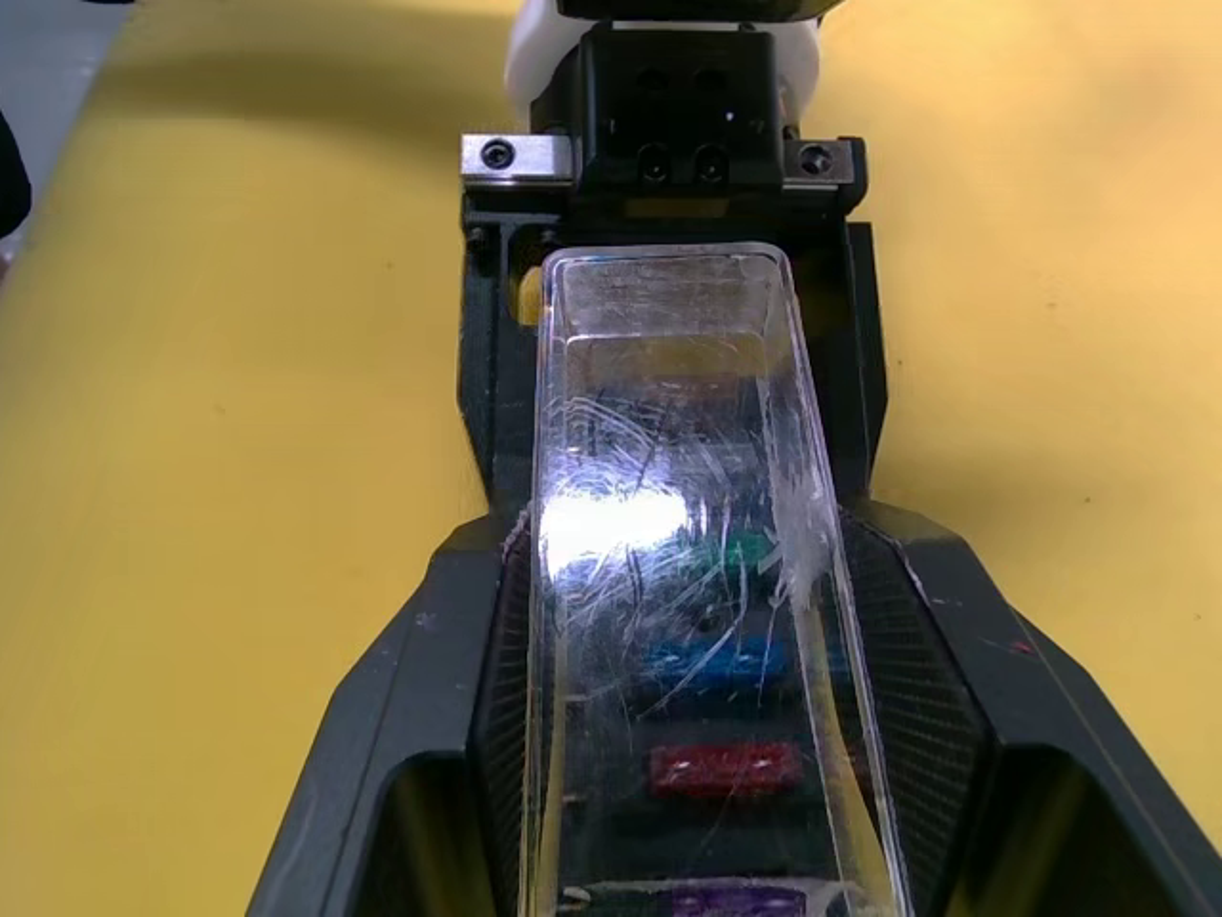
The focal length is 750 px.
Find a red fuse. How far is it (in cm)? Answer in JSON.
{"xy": [760, 768], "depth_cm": 8.0}
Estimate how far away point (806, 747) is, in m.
0.08
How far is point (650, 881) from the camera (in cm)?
7.6
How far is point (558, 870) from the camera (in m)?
0.08
